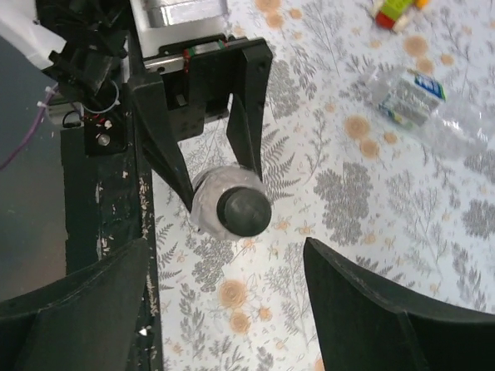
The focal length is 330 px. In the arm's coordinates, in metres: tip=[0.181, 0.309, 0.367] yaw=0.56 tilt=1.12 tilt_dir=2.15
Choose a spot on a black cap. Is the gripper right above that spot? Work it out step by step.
Black cap: at (244, 208)
Going straight down, the gripper lands at: (241, 273)
Error right in the image ≈ 0.008 m
Error up in the image ≈ 0.024 m
Image right, in the arm's axes = (cos(yaw), sin(yaw)) = (cos(0.56), sin(0.56)) = (0.847, 0.531)
Image up, in the arm's axes = (-sin(yaw), cos(yaw)) = (-0.531, 0.847)
Move = error right · image right + error up · image up = 0.008 · (0.847, 0.531) + 0.024 · (-0.531, 0.847) = (-0.006, 0.025) m
New position = tip + move = (0.181, 0.309) + (-0.006, 0.025) = (0.175, 0.334) m
Distance to move = √((-0.006)² + 0.025²) = 0.026 m
Lined up (within 0.02 m)? 0.026 ≥ 0.02, so no
